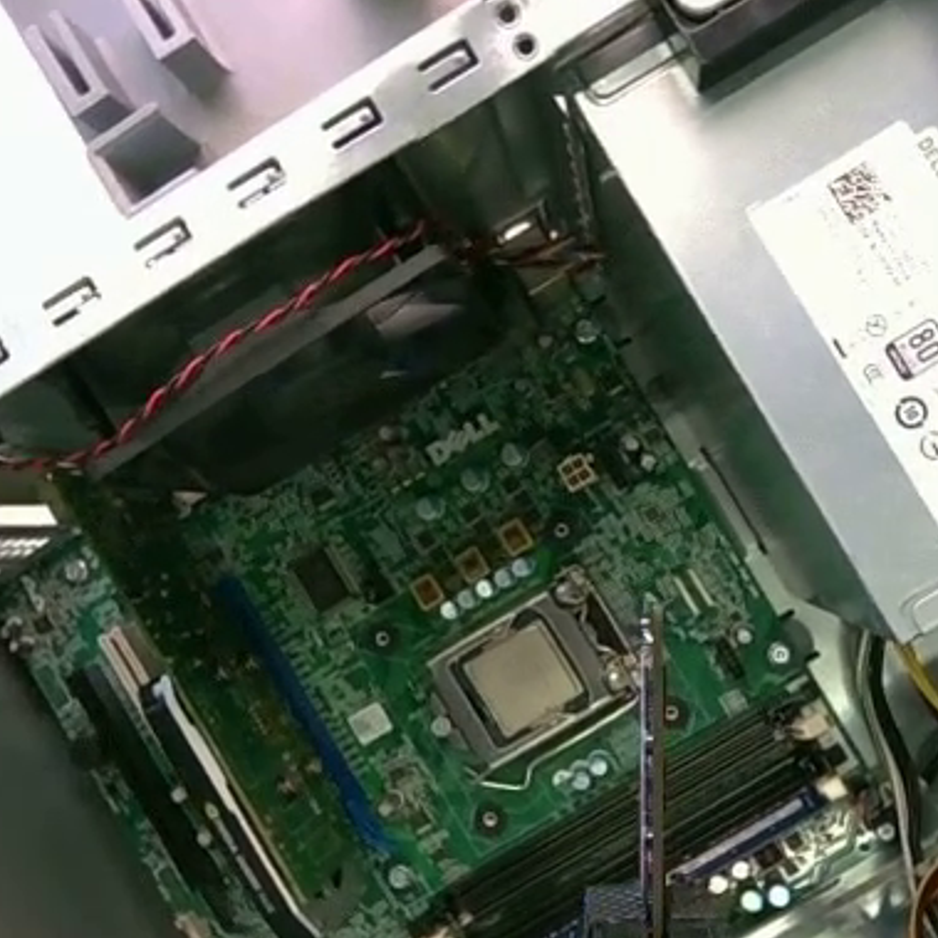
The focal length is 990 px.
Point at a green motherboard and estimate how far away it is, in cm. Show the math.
Position in the image: (389, 632)
Edges: (115, 810), (695, 473)
Size in the image = √((695 − 115)² + (810 − 473)²) = 671 px
True size ≈ 24.3 cm
Distance from the camera = focal length × true size ÷ size in the image = 990 × 24.3 ÷ 671 = 35.9 cm
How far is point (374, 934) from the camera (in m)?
0.35
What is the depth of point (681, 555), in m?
0.35
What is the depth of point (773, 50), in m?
0.20
